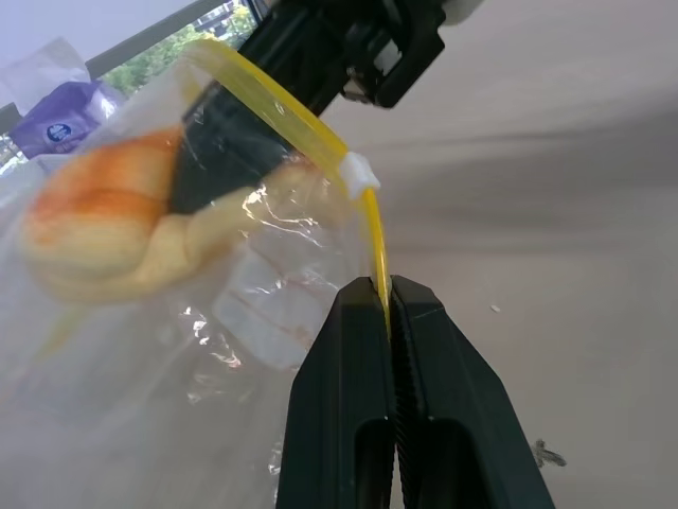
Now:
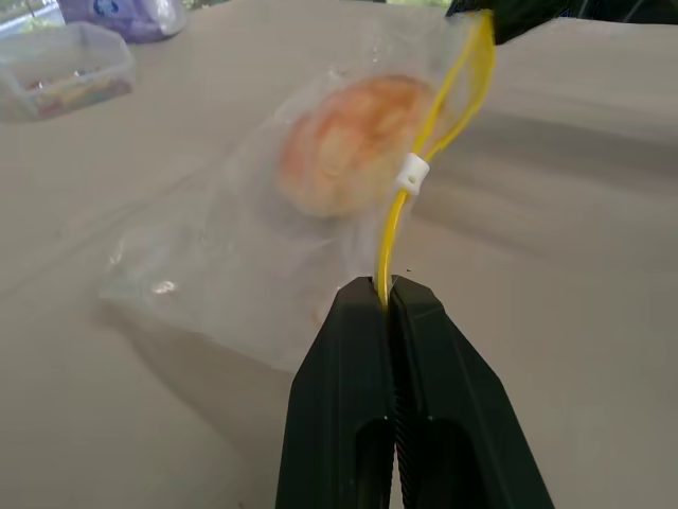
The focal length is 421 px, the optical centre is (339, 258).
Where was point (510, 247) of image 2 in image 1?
[504, 229]
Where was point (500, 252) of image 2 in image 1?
[496, 238]
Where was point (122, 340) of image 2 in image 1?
[145, 468]
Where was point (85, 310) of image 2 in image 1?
[102, 446]
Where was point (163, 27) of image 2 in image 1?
[116, 129]
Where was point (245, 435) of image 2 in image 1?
out of view
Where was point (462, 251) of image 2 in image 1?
[457, 251]
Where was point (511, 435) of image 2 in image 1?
on the gripper
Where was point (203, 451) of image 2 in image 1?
out of view
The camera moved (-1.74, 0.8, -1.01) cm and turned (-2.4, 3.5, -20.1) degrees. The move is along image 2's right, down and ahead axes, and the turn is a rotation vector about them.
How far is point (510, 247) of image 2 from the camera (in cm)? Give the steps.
Match in image 1: (504, 229)
Lens distortion: small
Without the rotation = (504, 229) rotated by (2.4, -3.5, 20.1) degrees = (479, 265)
Parallax in x = 479 - 510 = -31 px
Pixels from centre = 479 - 339 = 140 px
Depth = (focal length × move right - pixels from centre × move ahead) / parallax = (421 × (-1.74) - 140 × (-1.01)) / (-31) = (-732.54 - (-141.4)) / (-31) = -591.14 / (-31) = 19.1 cm
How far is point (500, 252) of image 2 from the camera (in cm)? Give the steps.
Match in image 1: (496, 238)
Lens distortion: small
Without the rotation = (496, 238) rotated by (2.4, -3.5, 20.1) degrees = (468, 271)
Parallax in x = 468 - 500 = -32 px
Pixels from centre = 468 - 339 = 129 px
Depth = (focal length × move right - pixels from centre × move ahead) / parallax = (421 × (-1.74) - 129 × (-1.01)) / (-32) = (-732.54 - (-130.29)) / (-32) = -602.25 / (-32) = 18.8 cm
